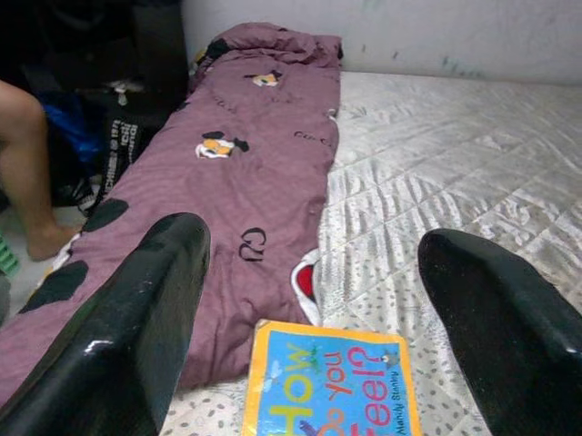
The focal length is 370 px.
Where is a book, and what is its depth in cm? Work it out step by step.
Position in the image: (329, 381)
Edges: (249, 378), (411, 378)
Apparent size = 411 − 249 = 162 px
True size ≈ 18.2 cm
Depth = focal length × true size / apparent size = 370 × 18.2 / 162 = 41.6 cm
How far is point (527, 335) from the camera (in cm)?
6.1
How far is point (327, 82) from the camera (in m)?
1.16
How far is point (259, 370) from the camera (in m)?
0.40
